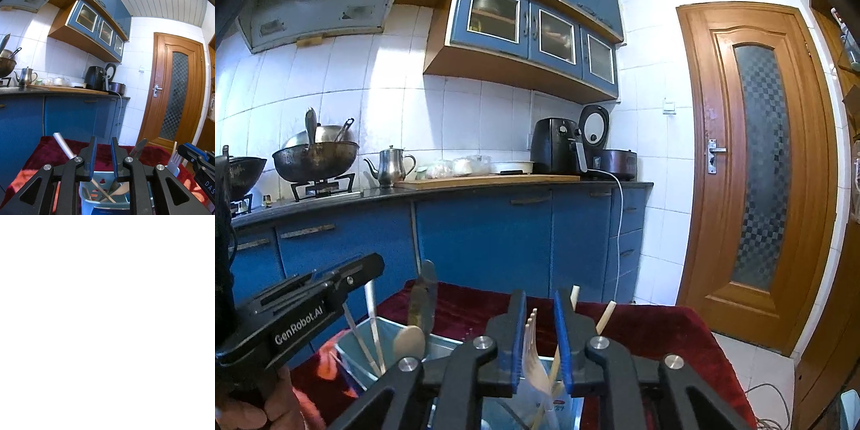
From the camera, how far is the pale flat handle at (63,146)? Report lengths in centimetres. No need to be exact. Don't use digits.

fifteen centimetres

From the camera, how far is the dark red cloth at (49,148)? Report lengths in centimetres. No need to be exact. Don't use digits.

thirty centimetres

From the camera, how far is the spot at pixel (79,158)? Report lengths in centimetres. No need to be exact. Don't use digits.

seven centimetres

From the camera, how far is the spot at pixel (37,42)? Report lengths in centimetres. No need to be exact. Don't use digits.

sixty-three centimetres

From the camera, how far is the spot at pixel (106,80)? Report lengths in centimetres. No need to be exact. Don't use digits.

one hundred nine centimetres

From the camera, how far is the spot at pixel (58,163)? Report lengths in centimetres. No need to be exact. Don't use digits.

twenty-five centimetres

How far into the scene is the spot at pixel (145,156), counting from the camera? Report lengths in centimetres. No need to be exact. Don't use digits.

thirty-seven centimetres

